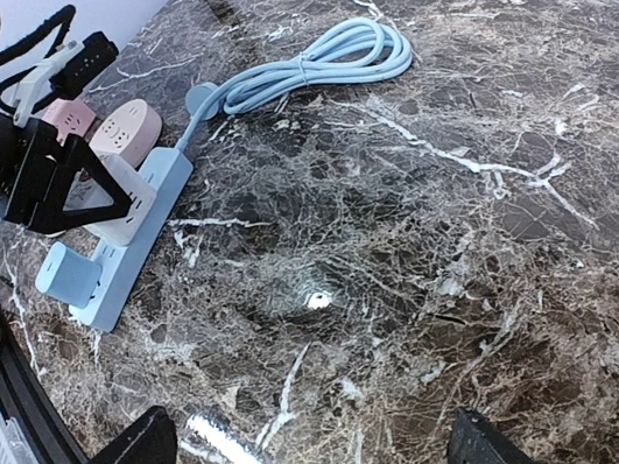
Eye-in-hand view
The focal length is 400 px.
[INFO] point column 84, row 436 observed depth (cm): 26.9
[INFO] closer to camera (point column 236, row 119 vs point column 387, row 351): point column 387, row 351
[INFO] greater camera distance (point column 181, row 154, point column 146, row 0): point column 146, row 0
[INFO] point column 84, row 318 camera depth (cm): 29.2
